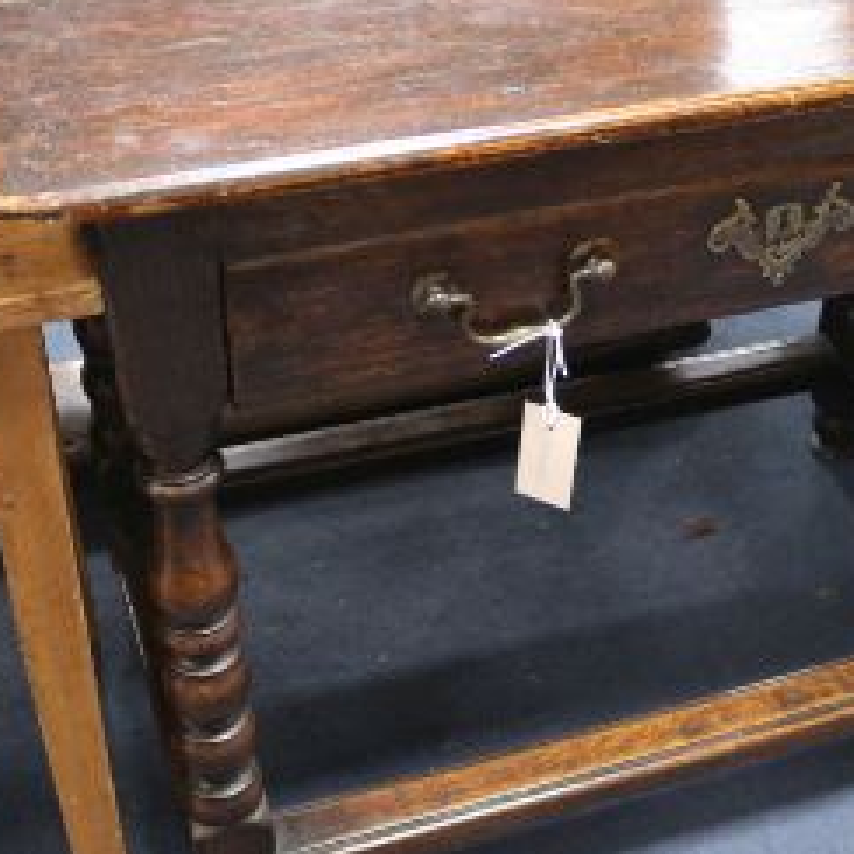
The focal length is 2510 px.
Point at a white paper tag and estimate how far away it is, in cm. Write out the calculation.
Location: (547, 453)
Opposite edges: (544, 404), (547, 502)
Span in pixels = sqrt((547 - 544)**2 + (502 - 404)**2) = 98 px
Actual span ~ 5.5 cm
Depth = focal length * actual span / span in pixels = 2510 * 5.5 / 98 = 140.9 cm
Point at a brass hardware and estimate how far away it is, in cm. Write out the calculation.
Location: (526, 330)
Opposite edges: (418, 313), (617, 271)
Span in pixels = sqrt((617 - 418)**2 + (313 - 271)**2) = 203 px
Actual span ~ 10.5 cm
Depth = focal length * actual span / span in pixels = 2510 * 10.5 / 203 = 129.8 cm
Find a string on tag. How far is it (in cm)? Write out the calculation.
Location: (547, 365)
Opposite edges: (537, 327), (554, 425)
Span in pixels = sqrt((554 - 537)**2 + (425 - 327)**2) = 99 px
Actual span ~ 5.4 cm
Depth = focal length * actual span / span in pixels = 2510 * 5.4 / 99 = 136.9 cm
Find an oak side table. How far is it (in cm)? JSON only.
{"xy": [610, 180], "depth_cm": 129.3}
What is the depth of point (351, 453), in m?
1.850
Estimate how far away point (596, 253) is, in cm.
131.9
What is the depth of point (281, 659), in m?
1.807
